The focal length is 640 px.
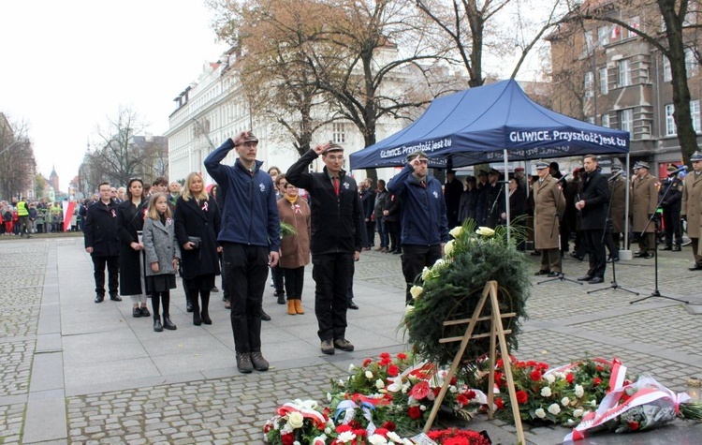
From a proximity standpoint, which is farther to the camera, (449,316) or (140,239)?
(140,239)

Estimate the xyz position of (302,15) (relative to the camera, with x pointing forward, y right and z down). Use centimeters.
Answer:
(2397, -180, -772)

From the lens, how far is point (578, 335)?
7.16 m

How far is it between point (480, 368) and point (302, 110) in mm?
24831

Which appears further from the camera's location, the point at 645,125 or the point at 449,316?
the point at 645,125

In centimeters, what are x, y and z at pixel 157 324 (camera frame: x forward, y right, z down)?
(823, -248, 131)

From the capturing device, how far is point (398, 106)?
94.3 feet

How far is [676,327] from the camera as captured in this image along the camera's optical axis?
7.44m

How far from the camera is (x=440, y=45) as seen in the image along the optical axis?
27.1 m

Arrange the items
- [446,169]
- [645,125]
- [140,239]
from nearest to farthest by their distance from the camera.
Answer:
[140,239], [446,169], [645,125]

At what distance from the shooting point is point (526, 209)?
15.1 metres

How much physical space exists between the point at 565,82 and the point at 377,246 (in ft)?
40.1

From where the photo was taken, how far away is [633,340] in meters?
6.86

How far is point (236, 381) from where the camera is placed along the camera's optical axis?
5.70 m

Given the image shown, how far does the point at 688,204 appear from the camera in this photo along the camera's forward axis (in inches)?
488

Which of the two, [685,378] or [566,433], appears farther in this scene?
[685,378]

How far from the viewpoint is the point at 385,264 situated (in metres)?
15.4

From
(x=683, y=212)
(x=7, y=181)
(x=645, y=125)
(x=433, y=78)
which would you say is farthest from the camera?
(x=7, y=181)

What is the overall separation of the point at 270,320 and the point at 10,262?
13.4 metres

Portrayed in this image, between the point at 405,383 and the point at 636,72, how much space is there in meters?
46.3

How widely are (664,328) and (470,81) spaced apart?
1638cm

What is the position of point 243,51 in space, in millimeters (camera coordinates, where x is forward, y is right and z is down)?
(28078, -4688, -7493)

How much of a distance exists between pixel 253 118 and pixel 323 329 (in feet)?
89.6
